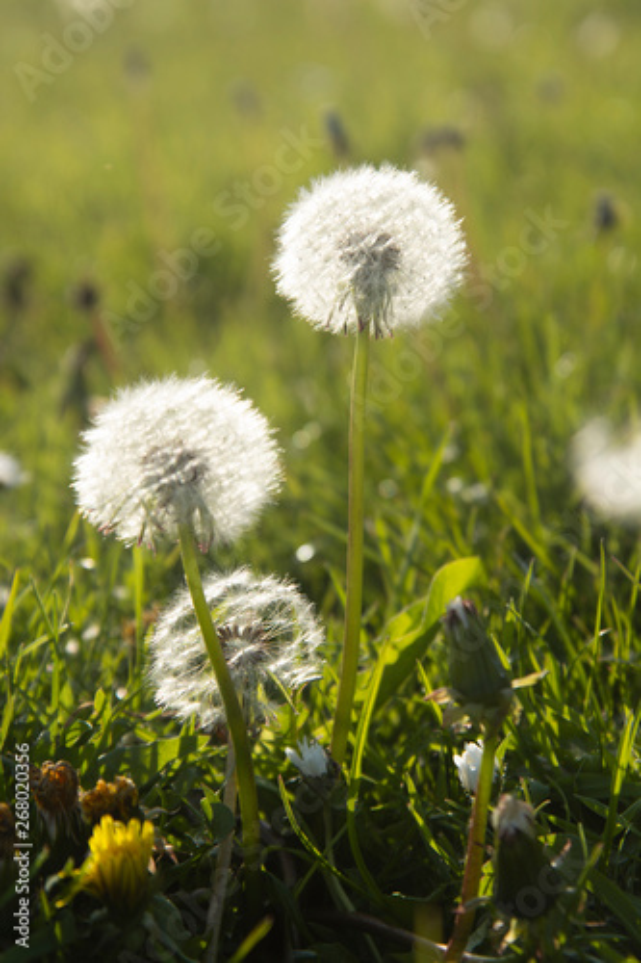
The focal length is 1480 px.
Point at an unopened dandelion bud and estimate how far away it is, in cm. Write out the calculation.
Position in the image: (520, 863)
Edge pixels: (509, 796), (532, 917)
Span in pixels = sqrt((532 - 509)^2 + (917 - 796)^2) = 123 px
Actual span ≈ 2.5 cm
Distance from the camera = focal length * actual span / span in pixels = 1480 * 2.5 / 123 = 30.1 cm
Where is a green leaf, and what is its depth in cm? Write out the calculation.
Position in the image: (424, 623)
Edge pixels: (378, 703), (472, 557)
Span in pixels = sqrt((472 - 378)^2 + (703 - 557)^2) = 174 px
Actual span ≈ 4.3 cm
Distance from the camera = focal length * actual span / span in pixels = 1480 * 4.3 / 174 = 36.6 cm
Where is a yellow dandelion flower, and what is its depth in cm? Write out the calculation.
Position in the image: (120, 863)
Edge pixels: (114, 911), (124, 823)
Span in pixels = sqrt((124 - 114)^2 + (911 - 823)^2) = 89 px
Actual span ≈ 1.8 cm
Distance from the camera = focal length * actual span / span in pixels = 1480 * 1.8 / 89 = 29.9 cm
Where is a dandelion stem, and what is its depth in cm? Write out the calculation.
Position in the image: (355, 547)
Edge pixels: (339, 763), (366, 324)
Span in pixels = sqrt((366 - 339)^2 + (763 - 324)^2) = 440 px
Actual span ≈ 10.2 cm
Distance from the camera = focal length * actual span / span in pixels = 1480 * 10.2 / 440 = 34.3 cm
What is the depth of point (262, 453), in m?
0.33
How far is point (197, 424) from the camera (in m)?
0.33
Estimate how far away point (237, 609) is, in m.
0.35
